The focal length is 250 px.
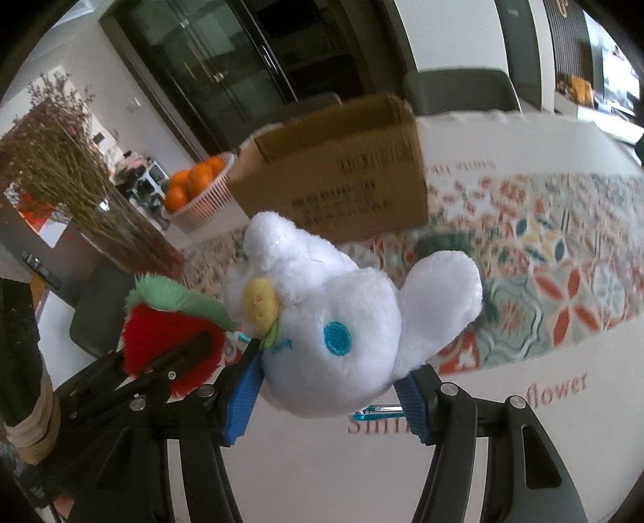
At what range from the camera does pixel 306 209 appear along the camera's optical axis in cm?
30.3

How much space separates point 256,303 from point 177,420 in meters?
0.06

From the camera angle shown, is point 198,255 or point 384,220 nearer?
point 384,220

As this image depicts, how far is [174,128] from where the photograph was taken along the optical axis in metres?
1.23

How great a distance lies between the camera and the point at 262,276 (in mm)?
101

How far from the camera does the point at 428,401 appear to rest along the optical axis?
69 millimetres

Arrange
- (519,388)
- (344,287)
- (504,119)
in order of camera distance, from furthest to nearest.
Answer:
(504,119) → (519,388) → (344,287)

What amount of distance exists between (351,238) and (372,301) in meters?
0.27

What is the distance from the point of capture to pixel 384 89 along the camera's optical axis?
4.056ft

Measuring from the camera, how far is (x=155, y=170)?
1430 millimetres

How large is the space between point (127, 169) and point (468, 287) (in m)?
2.04

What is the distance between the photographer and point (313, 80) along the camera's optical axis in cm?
241.3

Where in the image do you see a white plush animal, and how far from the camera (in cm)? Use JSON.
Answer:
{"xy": [338, 334], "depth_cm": 8.3}

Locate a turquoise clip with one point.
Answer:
(378,412)

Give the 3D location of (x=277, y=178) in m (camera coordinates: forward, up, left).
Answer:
(0.264, 0.112, 0.056)

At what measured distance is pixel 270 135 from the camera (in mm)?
351

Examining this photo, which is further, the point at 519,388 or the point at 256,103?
the point at 256,103

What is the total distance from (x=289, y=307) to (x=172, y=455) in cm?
38.2

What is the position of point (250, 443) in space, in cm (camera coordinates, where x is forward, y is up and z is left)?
(23.9, -20.0, 9.0)
